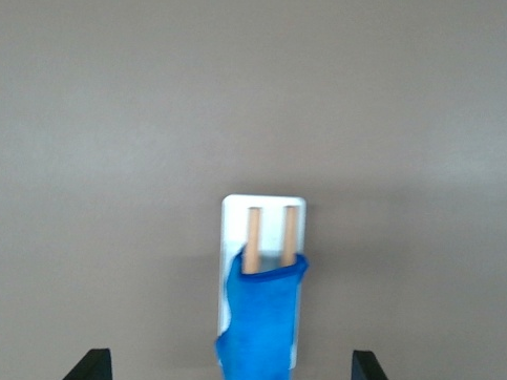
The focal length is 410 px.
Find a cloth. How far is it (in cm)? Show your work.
Location: (255, 343)
Edge pixels: (228, 325), (294, 334)
Size in the image = √((294 − 228)² + (334 − 325)²) = 67 px
True size ≈ 7.6 cm
Depth = focal length × true size / size in the image = 410 × 7.6 / 67 = 46.5 cm
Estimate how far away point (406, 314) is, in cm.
57.5
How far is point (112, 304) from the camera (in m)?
0.554
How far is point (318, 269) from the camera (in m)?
0.562
